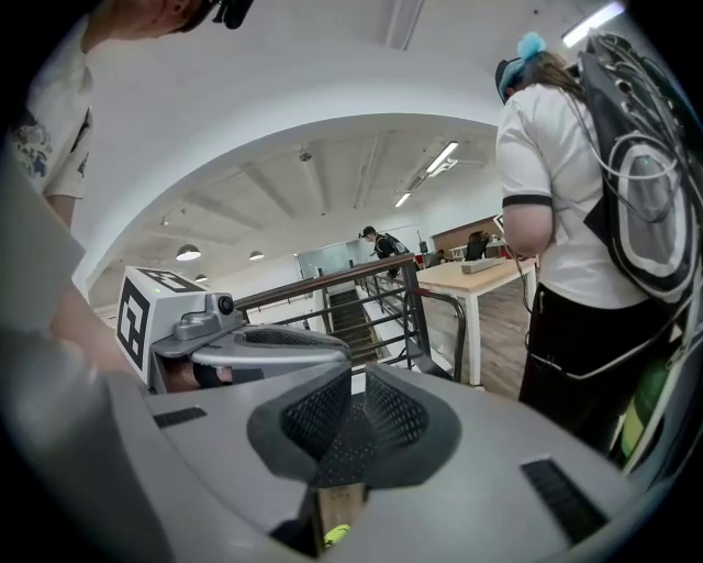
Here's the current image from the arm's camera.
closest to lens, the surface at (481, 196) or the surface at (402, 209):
the surface at (481, 196)
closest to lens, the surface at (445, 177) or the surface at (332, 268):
the surface at (445, 177)
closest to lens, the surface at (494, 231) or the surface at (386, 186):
the surface at (494, 231)
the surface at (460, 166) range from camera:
12.2 feet
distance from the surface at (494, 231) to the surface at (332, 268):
19.7 feet
